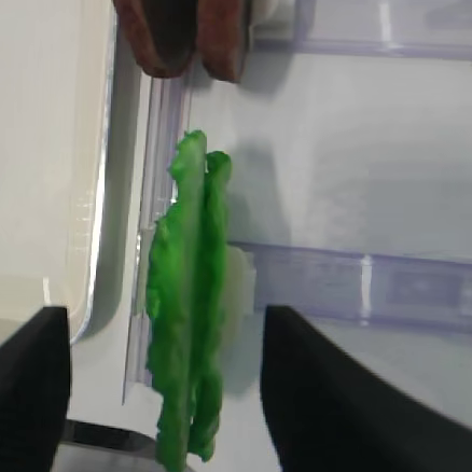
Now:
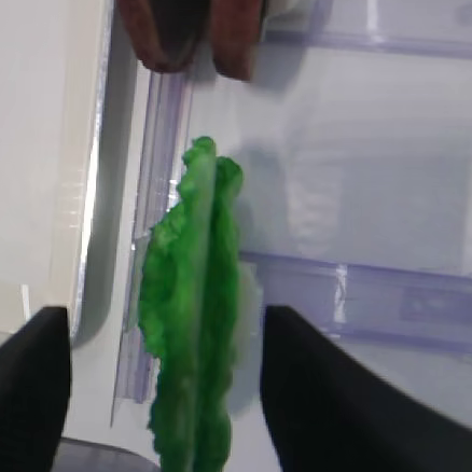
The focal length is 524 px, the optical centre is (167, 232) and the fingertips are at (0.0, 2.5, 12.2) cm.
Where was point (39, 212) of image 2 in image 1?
[54, 210]
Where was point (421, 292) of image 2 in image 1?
[408, 276]
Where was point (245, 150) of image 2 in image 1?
[240, 149]
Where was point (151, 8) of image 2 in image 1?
[146, 18]
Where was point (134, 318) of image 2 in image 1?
[142, 304]
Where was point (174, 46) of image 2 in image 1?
[171, 55]
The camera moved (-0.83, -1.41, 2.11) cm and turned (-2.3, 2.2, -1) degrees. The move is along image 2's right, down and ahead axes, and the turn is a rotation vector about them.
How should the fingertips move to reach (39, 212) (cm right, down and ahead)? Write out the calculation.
Same point in image 1: (54, 210)
Lens distortion: small
With the camera's turn undone = (54, 210) rotated by (2.3, -2.2, 1) degrees = (33, 186)
Disparity in y = 186 - 212 = -26 px
Pixels from centre = 186 - 232 = -46 px
Depth = (focal length * move down - pixels from centre * move ahead) / disparity = (524 * (-1.41) - (-46) * 2.11) / (-26) = (-738.84 - (-97.06)) / (-26) = -641.78 / (-26) = 24.7 cm
Right of the camera = (x - centre x) * depth / focal length = (39 - 167) * 24.7 / 524 = -6.0 cm
Down from the camera = (y - centre y) * depth / focal length = (212 - 232) * 24.7 / 524 = -0.9 cm
From the fingertips = (right, down, depth) - fingertips = (-6.0, -0.9, 24.7) - (0.0, 2.5, 12.2) = (-6.0, -3.4, 12.5) cm
Between the fingers? no
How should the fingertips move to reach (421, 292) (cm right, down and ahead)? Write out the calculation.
Same point in image 1: (408, 276)
Lens distortion: small
With the camera's turn undone = (408, 276) rotated by (2.3, -2.2, 1) degrees = (383, 258)
Disparity in x = 383 - 421 = -38 px
Pixels from centre = 383 - 167 = 216 px
Depth = (focal length * move right - pixels from centre * move ahead) / disparity = (524 * (-0.83) - 216 * 2.11) / (-38) = (-434.92 - 455.76) / (-38) = -890.68 / (-38) = 23.4 cm
Right of the camera = (x - centre x) * depth / focal length = (421 - 167) * 23.4 / 524 = 11.3 cm
Down from the camera = (y - centre y) * depth / focal length = (292 - 232) * 23.4 / 524 = 2.7 cm
From the fingertips = (right, down, depth) - fingertips = (11.3, 2.7, 23.4) - (0.0, 2.5, 12.2) = (11.3, 0.2, 11.2) cm
Between the fingers? no
